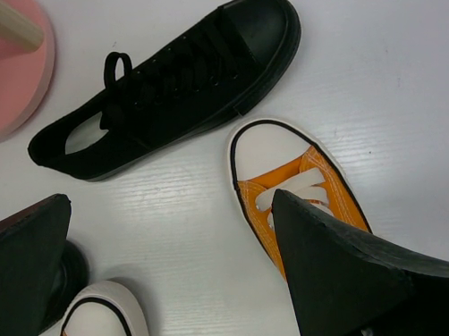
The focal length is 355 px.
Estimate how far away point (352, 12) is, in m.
0.313
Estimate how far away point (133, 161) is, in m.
0.318
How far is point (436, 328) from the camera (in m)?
0.057
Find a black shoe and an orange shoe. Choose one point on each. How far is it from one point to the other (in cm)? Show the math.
Black shoe: at (172, 89), depth ~ 27.8 cm
Orange shoe: at (274, 152), depth ~ 27.3 cm
Gap across the image ~ 9.4 cm
Depth gap = 27.8 - 27.3 = 0.5 cm
Total distance = sqrt(gap across the image**2 + depth gap**2) = sqrt(9.4**2 + 0.5**2) = 9.4 cm
